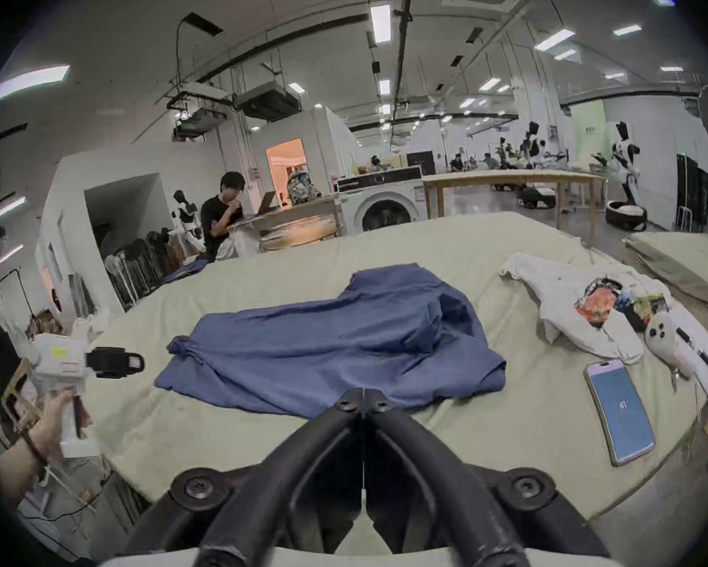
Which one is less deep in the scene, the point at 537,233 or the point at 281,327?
The point at 281,327
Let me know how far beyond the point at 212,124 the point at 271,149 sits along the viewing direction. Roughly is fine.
1.4 m
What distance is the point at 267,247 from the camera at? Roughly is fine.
2.0 m
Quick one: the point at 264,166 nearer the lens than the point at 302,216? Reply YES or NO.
NO
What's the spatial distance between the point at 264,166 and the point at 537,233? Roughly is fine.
7.0 m
